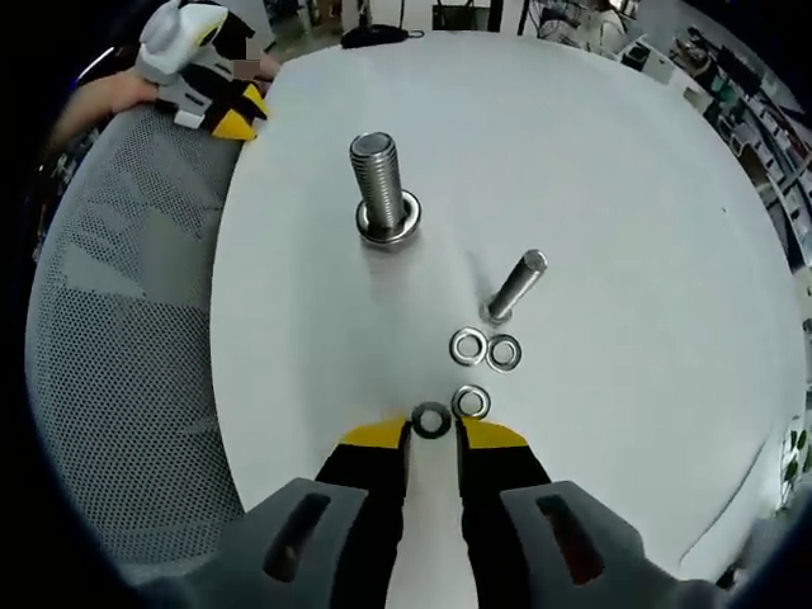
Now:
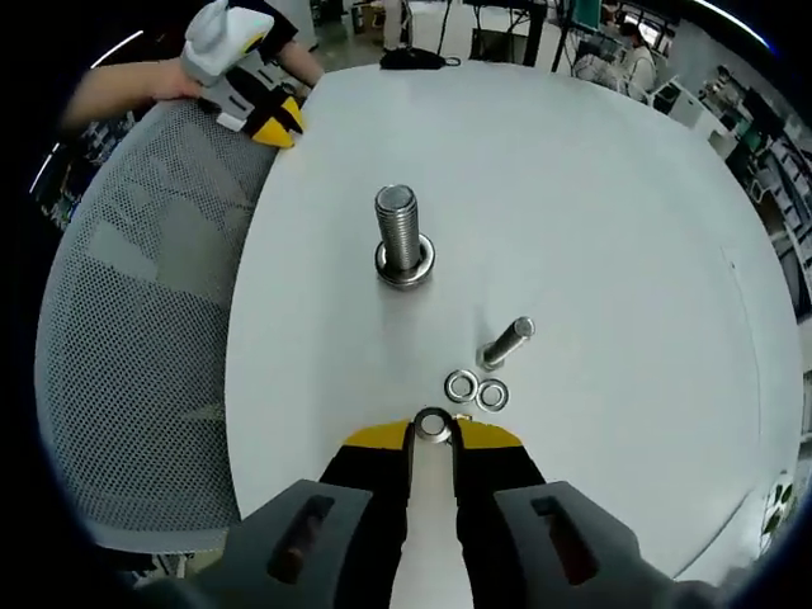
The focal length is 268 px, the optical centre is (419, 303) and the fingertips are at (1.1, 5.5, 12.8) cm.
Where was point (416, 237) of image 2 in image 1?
[399, 190]
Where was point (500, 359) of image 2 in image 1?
[508, 309]
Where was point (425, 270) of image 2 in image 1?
[412, 224]
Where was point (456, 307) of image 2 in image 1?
[449, 263]
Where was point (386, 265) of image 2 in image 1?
[369, 226]
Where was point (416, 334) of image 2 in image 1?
[410, 295]
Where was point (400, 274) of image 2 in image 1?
[385, 233]
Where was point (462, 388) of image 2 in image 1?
[469, 348]
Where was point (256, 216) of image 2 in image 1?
[227, 211]
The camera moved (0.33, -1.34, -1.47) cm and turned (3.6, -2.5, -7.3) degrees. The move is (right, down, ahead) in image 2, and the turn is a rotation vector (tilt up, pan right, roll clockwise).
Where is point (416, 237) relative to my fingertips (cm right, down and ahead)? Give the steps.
In image 1: (399, 190)
Lens distortion: too large to triangulate
Depth by eye: about 13.6 cm
Right of the camera = (x - centre x) * depth / focal length = (416 - 419) * 13.6 / 268 = -0.2 cm
Down from the camera = (y - centre y) * depth / focal length = (237 - 303) * 13.6 / 268 = -3.3 cm
Offset = (right, down, depth) - fingertips = (-0.2, -3.3, 13.6) - (1.1, 5.5, 12.8) = (-1.3, -8.8, 0.8) cm
Between the fingers? no
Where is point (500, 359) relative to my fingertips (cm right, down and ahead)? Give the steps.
In image 1: (508, 309)
Lens distortion: too large to triangulate
Depth by eye: about 13.5 cm
Right of the camera: about 4.3 cm
Down from the camera: about 3.0 cm
Offset = (right, down, depth) - fingertips = (4.3, 3.0, 13.5) - (1.1, 5.5, 12.8) = (3.2, -2.5, 0.7) cm
Between the fingers? no
